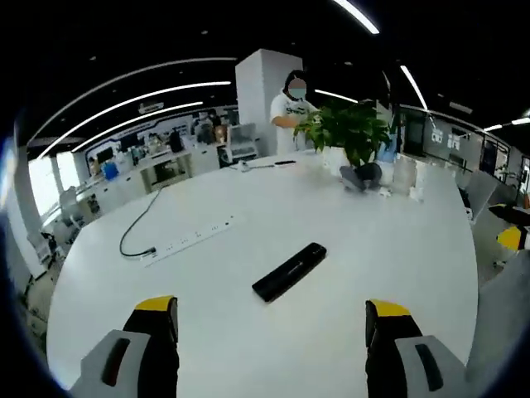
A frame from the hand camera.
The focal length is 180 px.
If the arm drove the camera straight at either of the long black remote control at (273, 285) or the potted plant at (350, 133) at the same speed, which would leave less time to stop before impact?
the long black remote control
Comparing closeness to the camera, which of these claims is a mistake: the long black remote control at (273, 285) is nearer or the potted plant at (350, 133) is nearer?
the potted plant is nearer
